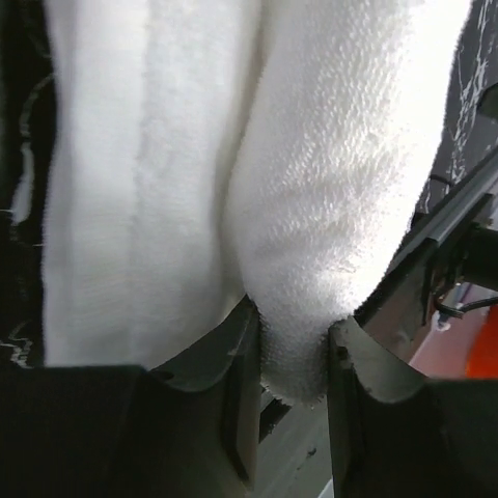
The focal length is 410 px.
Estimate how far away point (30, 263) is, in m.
0.103
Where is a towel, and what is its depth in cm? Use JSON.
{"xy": [249, 142], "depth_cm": 12.3}
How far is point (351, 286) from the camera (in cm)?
11.5
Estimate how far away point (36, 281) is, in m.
0.105
